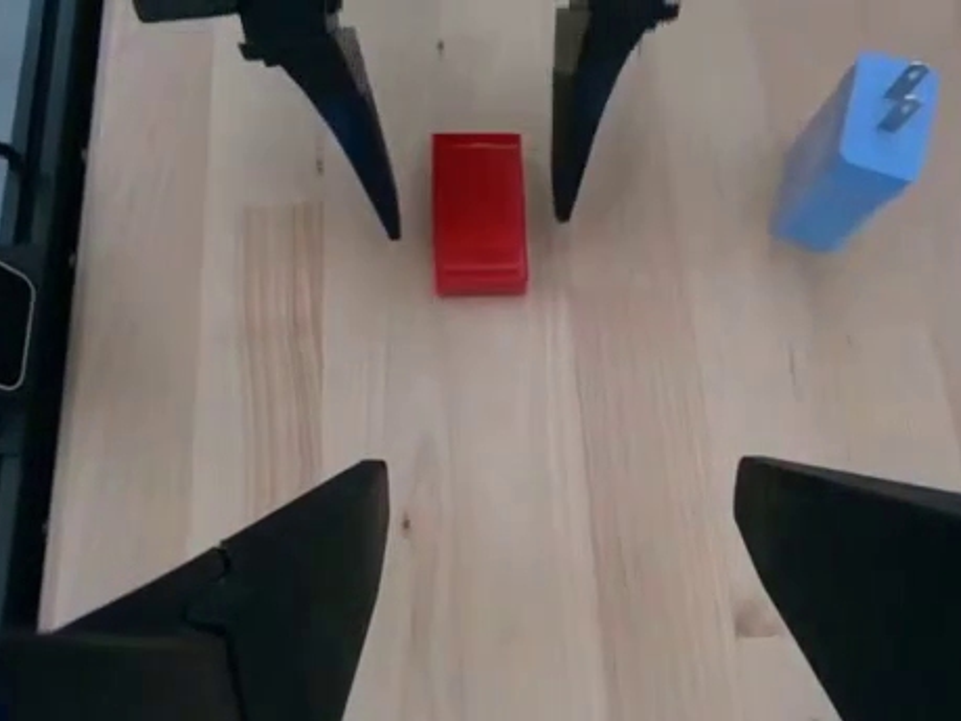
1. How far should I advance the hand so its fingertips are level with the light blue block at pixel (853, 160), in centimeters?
13.7 centimeters
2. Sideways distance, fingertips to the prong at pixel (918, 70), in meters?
right: 0.123 meters
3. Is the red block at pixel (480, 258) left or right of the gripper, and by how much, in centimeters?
left: 2.2 centimeters
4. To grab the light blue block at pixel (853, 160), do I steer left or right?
right
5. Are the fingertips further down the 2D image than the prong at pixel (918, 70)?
yes
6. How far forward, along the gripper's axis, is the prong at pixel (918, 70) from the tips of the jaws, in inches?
5.8 inches
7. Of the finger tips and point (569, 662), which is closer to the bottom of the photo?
point (569, 662)
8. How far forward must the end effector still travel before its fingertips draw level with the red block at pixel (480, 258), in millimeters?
153 millimeters
